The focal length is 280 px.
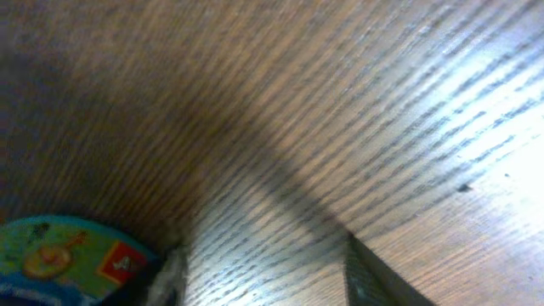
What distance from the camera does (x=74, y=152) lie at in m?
0.082

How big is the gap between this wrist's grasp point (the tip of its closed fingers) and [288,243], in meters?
0.008

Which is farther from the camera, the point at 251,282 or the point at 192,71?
the point at 251,282

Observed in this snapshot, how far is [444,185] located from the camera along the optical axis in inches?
3.24

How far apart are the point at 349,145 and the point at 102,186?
3.05 inches

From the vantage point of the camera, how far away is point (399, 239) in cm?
9.3

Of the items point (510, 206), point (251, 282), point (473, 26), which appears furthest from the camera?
point (251, 282)

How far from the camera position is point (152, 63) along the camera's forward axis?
6.9cm

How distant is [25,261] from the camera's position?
77 mm

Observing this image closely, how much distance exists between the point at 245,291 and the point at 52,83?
95mm

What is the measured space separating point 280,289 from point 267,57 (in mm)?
87

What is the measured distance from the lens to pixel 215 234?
9.5cm

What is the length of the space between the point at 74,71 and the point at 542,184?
0.135 meters

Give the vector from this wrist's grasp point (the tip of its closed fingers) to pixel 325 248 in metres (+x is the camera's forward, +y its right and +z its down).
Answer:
(0.002, 0.020, -0.001)

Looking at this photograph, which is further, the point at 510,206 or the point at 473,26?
the point at 510,206

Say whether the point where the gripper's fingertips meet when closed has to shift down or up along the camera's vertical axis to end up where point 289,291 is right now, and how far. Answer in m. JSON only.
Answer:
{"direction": "down", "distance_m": 0.020}

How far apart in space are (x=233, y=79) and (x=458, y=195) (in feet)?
0.247

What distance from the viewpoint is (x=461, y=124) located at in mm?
73

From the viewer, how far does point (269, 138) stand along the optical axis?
0.077 meters

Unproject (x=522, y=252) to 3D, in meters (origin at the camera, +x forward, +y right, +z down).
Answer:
(0.094, 0.087, 0.035)

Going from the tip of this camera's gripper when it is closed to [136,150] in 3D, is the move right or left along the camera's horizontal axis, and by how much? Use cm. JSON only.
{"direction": "left", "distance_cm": 3.9}

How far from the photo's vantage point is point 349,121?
2.91 inches

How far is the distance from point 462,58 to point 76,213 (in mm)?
123

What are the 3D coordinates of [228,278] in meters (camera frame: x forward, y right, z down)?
(0.105, -0.016, 0.048)

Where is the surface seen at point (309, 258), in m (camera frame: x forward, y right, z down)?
(0.099, 0.014, 0.038)

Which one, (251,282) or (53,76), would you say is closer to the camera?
(53,76)

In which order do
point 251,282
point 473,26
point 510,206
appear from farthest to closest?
1. point 251,282
2. point 510,206
3. point 473,26
